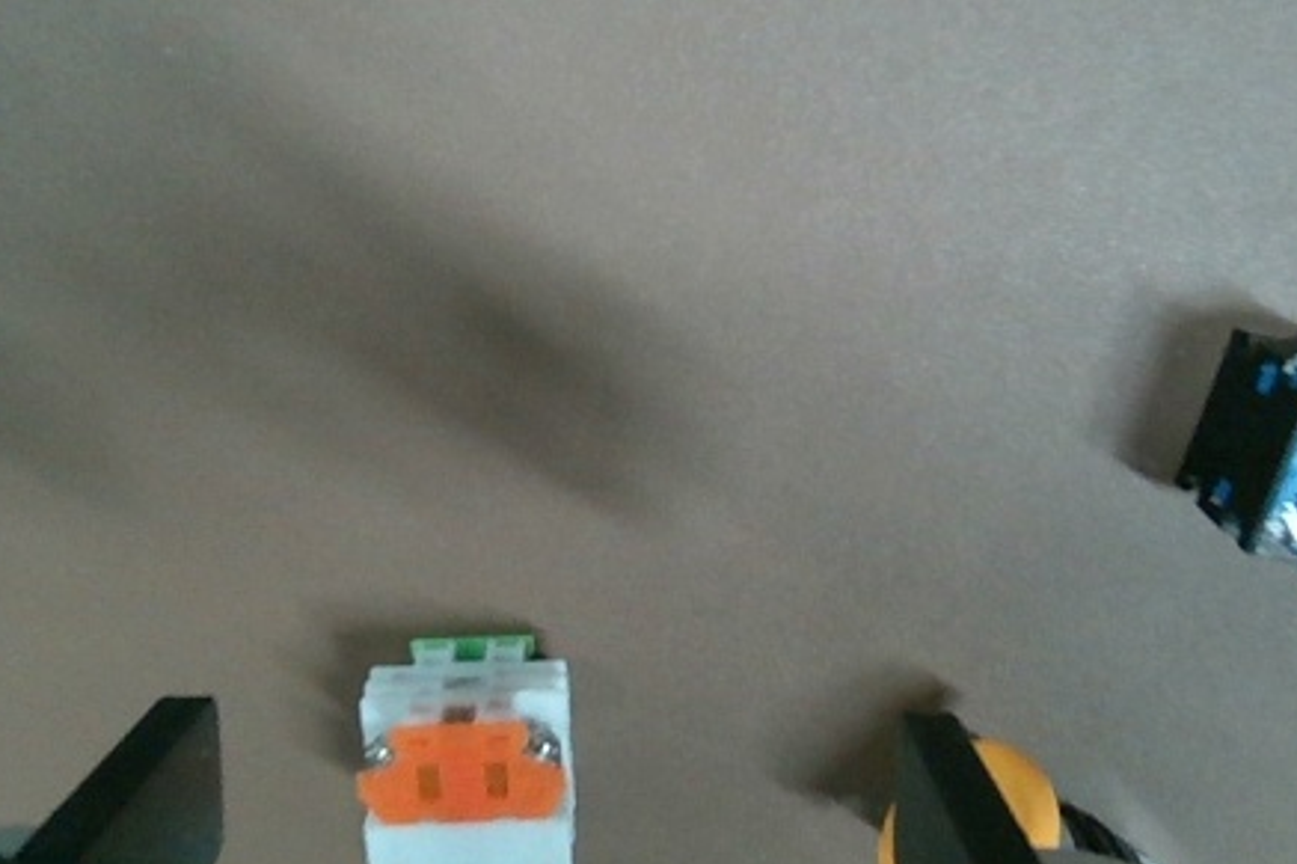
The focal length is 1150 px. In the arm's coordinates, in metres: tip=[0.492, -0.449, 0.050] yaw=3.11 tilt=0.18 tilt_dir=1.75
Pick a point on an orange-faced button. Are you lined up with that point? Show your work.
Orange-faced button: pixel (464, 782)
Where the gripper would land: (566, 591)
Offset right in the picture ~ -0.017 m
Offset up in the picture ~ -0.021 m
Picture right, in the arm's axes = (cos(yaw), sin(yaw)) = (cos(3.11), sin(3.11)) = (-1.000, 0.032)
Picture up, in the arm's axes = (-sin(yaw), cos(yaw)) = (-0.032, -1.000)
Move = offset right * picture right + offset up * picture up = -0.017 * (-1.000, 0.032) + (-0.021) * (-0.032, -1.000) = (0.018, 0.020) m
New position = tip + move = (0.492, -0.449) + (0.018, 0.020) = (0.510, -0.429) m
Distance to move = sqrt(0.018**2 + 0.020**2) = 0.027 m
Lined up (within 0.02 m)? 0.027 >= 0.02, so no
